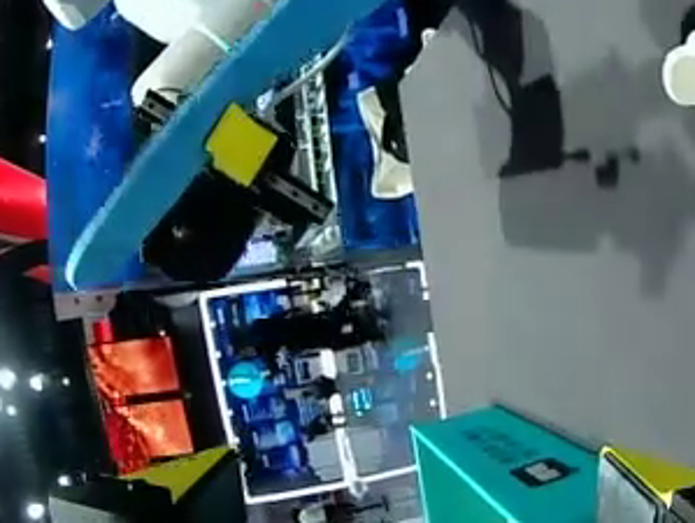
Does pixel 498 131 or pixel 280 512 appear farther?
pixel 280 512

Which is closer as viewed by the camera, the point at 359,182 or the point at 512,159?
the point at 512,159

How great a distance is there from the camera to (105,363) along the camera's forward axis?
5853mm

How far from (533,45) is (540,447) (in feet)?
1.514

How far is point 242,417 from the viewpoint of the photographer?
5.961m

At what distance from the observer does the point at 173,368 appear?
601.2cm

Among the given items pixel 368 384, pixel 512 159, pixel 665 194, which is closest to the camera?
pixel 665 194

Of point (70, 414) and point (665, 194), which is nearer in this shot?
point (665, 194)

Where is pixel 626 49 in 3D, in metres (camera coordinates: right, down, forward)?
(0.227, -0.185, 0.341)

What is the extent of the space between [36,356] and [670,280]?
637.3 cm

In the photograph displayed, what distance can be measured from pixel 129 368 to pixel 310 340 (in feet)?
8.138

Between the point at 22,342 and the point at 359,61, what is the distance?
5.053 metres

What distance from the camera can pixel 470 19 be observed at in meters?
0.627

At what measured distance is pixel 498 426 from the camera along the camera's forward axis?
60.8 centimetres

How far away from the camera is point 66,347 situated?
5566 millimetres

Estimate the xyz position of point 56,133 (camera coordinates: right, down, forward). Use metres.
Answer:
(-1.525, -0.650, 2.160)

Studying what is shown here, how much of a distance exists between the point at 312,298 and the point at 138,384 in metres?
2.622

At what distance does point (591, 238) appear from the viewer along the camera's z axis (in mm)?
437

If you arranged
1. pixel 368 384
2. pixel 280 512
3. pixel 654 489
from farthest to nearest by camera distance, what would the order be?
pixel 280 512
pixel 368 384
pixel 654 489

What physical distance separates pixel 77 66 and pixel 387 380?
153.51 inches

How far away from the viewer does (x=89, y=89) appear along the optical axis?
218.2cm

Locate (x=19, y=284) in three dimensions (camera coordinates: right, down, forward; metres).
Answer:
(-4.041, 0.227, 5.025)

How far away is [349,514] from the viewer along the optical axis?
18.786 feet
